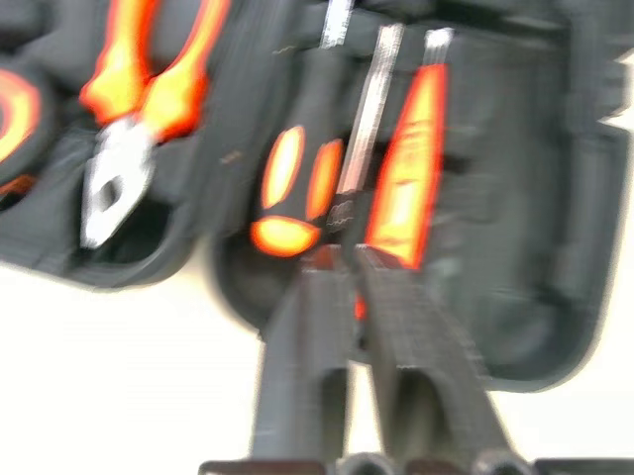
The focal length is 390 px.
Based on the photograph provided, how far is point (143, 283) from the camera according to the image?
129 mm

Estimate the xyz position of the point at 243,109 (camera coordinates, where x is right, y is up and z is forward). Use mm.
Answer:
(-27, 46, 142)

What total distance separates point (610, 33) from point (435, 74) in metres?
0.070

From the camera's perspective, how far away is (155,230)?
0.457 feet

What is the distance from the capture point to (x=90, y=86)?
149mm

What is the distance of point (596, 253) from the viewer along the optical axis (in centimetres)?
13.4

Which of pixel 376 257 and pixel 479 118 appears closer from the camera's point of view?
pixel 376 257

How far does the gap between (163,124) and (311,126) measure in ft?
0.176

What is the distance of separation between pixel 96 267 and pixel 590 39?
20.4 centimetres

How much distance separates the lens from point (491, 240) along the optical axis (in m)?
0.157

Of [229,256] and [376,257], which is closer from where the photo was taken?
[376,257]

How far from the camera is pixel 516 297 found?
15.0 centimetres

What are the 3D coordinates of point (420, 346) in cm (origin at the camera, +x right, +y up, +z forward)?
(1.6, -1.7, 6.1)

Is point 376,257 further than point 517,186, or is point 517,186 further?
point 517,186

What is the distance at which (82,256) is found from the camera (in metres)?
0.133

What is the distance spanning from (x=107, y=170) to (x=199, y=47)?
5.9 centimetres

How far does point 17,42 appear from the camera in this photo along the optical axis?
154mm

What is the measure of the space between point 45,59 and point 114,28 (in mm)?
30

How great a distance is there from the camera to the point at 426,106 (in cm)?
14.9

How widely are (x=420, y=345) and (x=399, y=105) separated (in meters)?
0.115

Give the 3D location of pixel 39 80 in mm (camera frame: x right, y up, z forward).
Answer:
(-105, 59, 147)
